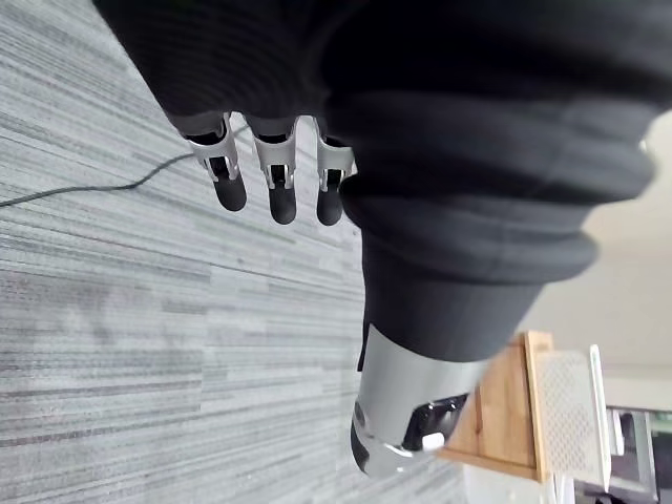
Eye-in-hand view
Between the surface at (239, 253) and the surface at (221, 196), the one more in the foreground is the surface at (221, 196).
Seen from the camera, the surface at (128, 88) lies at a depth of 615 mm.
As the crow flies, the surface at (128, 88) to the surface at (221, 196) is 636 mm.
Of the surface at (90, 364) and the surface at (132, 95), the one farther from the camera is the surface at (132, 95).
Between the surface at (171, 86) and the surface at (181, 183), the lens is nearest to the surface at (171, 86).
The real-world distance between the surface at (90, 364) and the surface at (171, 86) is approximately 622 mm.
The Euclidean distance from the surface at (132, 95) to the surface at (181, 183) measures 182 mm.
